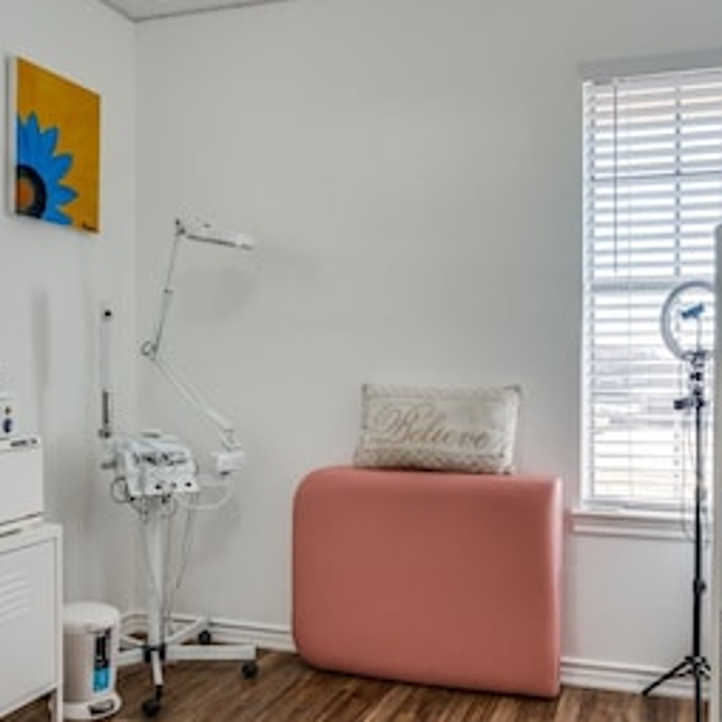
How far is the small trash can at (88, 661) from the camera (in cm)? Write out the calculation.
Edges: (92, 601), (92, 721)
Physical span ≈ 40.1 cm
Span in pixels = 721 − 601 = 120 px
Focal length ≈ 810 px
Distance from the camera = focal length × physical span / span in pixels = 810 × 40.1 / 120 = 270.7 cm
